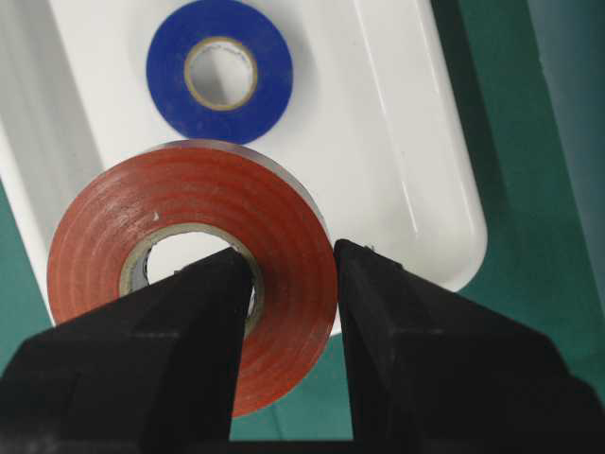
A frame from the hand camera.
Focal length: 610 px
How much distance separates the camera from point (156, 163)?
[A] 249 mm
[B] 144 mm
B
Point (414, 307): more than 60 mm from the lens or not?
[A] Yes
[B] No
A
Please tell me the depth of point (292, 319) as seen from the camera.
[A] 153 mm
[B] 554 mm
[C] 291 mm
A
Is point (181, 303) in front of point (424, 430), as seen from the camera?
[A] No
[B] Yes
A
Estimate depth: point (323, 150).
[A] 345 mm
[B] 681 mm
A
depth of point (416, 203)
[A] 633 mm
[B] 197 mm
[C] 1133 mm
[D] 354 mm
D
